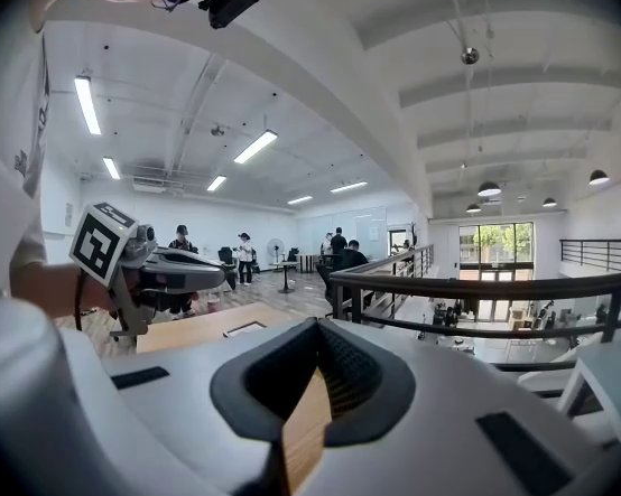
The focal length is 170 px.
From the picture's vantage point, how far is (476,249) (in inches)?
201.33

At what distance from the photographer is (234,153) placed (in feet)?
13.821

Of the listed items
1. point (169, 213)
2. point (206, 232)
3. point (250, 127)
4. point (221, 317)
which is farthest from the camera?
point (206, 232)

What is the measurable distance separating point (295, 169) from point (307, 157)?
94.3cm

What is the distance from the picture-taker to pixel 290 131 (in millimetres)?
3490

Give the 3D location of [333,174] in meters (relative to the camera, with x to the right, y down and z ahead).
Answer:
(0.838, -2.741, 5.913)

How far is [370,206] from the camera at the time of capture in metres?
5.796

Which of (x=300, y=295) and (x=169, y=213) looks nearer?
(x=300, y=295)

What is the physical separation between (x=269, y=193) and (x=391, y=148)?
6.009 metres

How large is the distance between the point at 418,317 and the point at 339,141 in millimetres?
4385

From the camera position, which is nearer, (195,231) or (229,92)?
(229,92)

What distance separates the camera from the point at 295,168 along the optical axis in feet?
18.120

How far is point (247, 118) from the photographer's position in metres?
2.849

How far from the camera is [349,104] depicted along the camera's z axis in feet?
3.333

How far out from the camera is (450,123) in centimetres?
260.4

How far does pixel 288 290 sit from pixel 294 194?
421.2cm

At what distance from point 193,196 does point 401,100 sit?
655.9 centimetres

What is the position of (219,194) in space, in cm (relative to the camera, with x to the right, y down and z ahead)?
(-344.1, -198.6, 579.4)

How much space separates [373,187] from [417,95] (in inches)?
142.59

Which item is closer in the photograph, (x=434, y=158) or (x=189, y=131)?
(x=189, y=131)

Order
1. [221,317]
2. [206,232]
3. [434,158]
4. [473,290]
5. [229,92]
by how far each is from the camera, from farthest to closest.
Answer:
1. [206,232]
2. [434,158]
3. [229,92]
4. [221,317]
5. [473,290]

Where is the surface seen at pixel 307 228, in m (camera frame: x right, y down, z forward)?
(-0.112, -0.741, 6.555)

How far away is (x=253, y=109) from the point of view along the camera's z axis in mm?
2604
